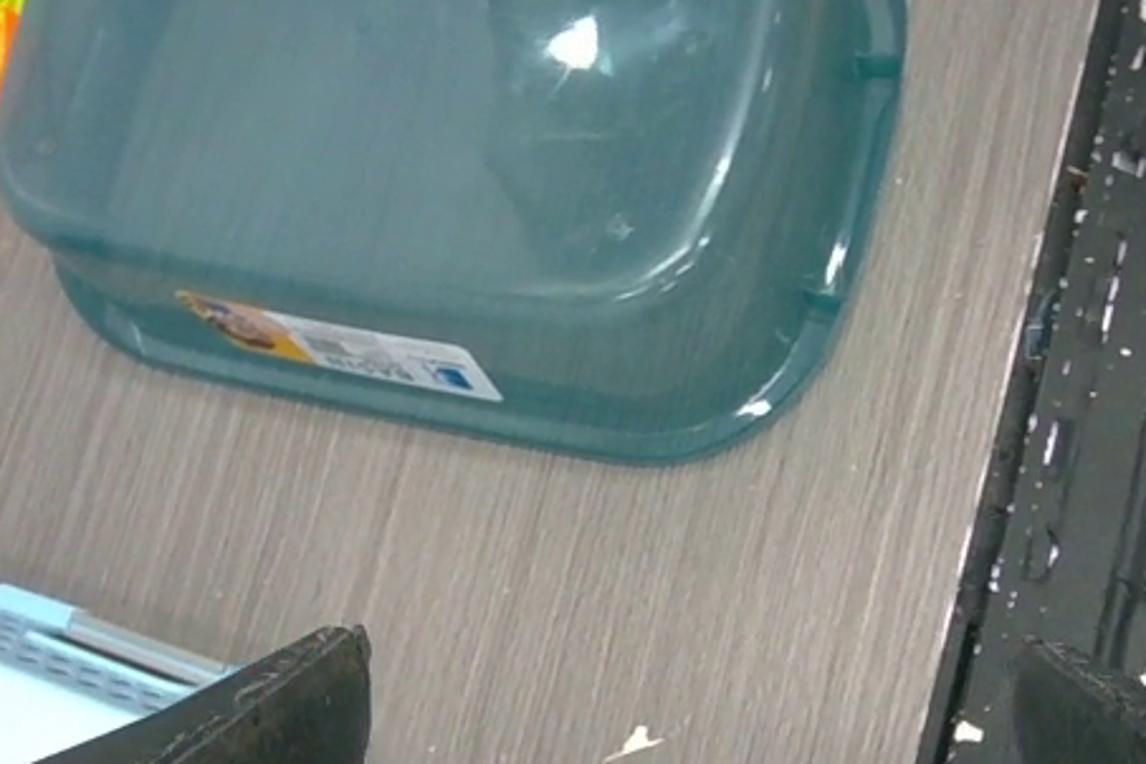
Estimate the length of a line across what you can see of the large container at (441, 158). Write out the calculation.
Physical span ≈ 33.5 cm
Edge pixels: (1, 184), (879, 184)
Span in pixels = 879 - 1 = 878 px
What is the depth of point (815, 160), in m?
0.398
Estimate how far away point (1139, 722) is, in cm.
10.6
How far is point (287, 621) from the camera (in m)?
0.447
